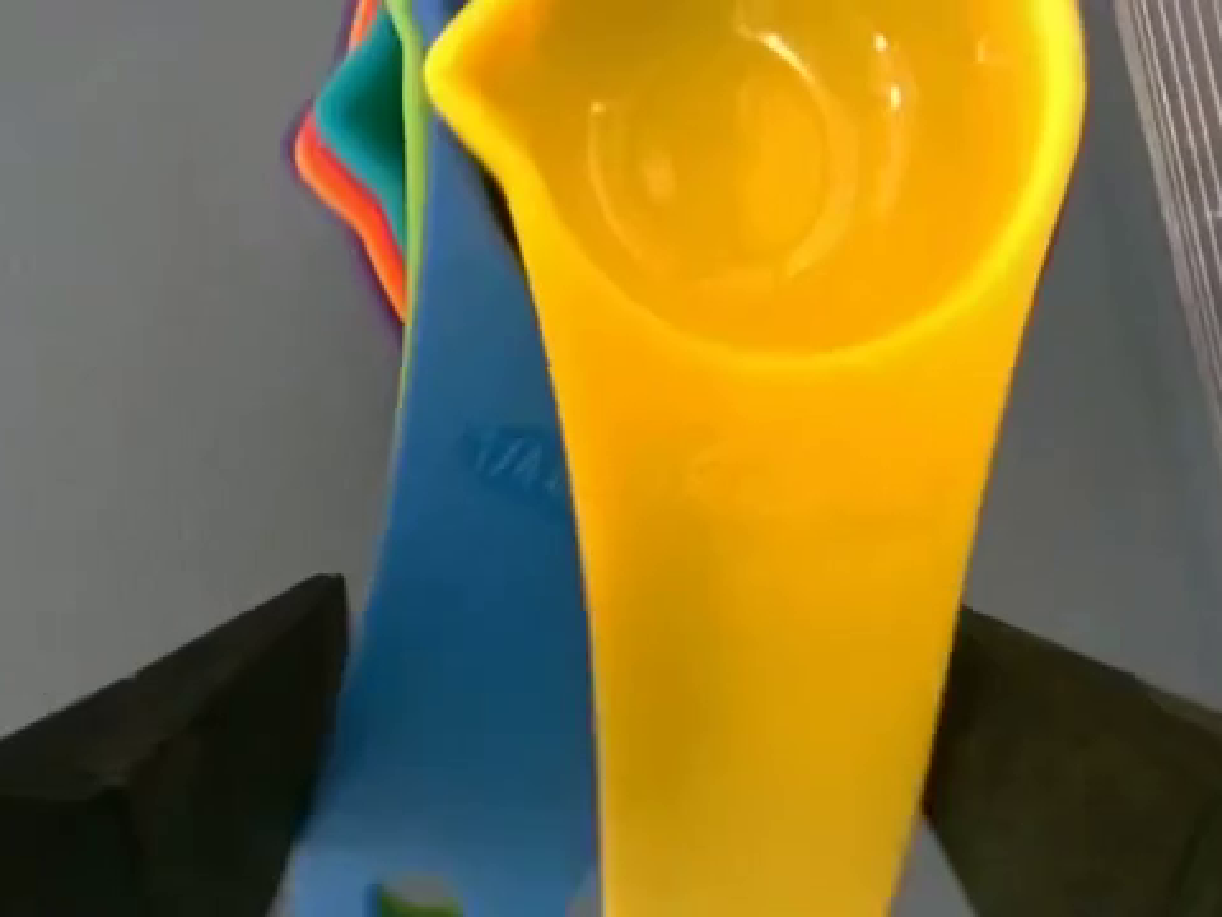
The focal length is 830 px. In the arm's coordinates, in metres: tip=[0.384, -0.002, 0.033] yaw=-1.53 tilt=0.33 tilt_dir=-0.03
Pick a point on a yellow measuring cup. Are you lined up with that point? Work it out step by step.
Yellow measuring cup: at (782, 164)
Where the gripper would land: (607, 609)
Gap right in the image ≈ 0.011 m
Gap up in the image ≈ 0.047 m
Image right, in the arm's axes = (cos(yaw), sin(yaw)) = (cos(-1.53), sin(-1.53)) = (0.041, -0.999)
Image up, in the arm's axes = (-sin(yaw), cos(yaw)) = (0.999, 0.041)
Move = gap right × image right + gap up × image up = 0.011 × (0.041, -0.999) + 0.047 × (0.999, 0.041) = (0.047, -0.009) m
Goal = tip + move = (0.384, -0.002) + (0.047, -0.009) = (0.431, -0.011) m
Length of the move = √(0.047² + (-0.009)²) = 0.048 m
Lined up (within 0.02 m)? 0.048 ≥ 0.02, so no
